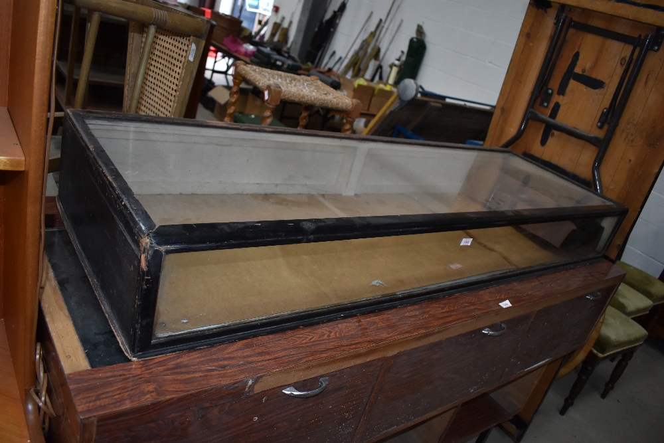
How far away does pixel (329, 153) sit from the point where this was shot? The depth is 2022 millimetres.
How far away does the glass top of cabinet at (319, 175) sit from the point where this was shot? The depth is 1954 millimetres.
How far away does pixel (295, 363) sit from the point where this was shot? The depth is 1393 millimetres.
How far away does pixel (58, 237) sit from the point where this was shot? The depth is 1536 millimetres.
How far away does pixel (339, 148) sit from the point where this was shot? The depth is 2056 millimetres.
